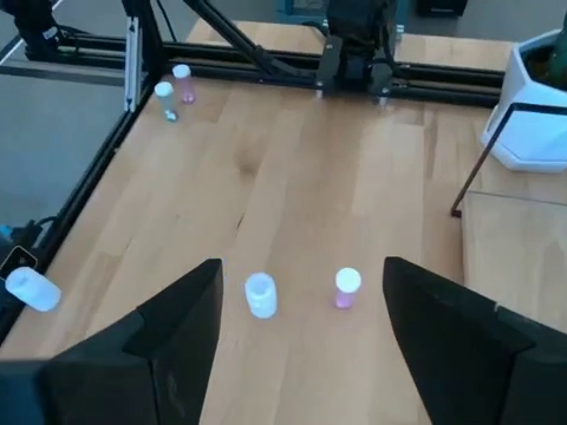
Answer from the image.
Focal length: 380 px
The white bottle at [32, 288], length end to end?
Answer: roughly 2.5in
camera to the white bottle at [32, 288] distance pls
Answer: roughly 17.0in
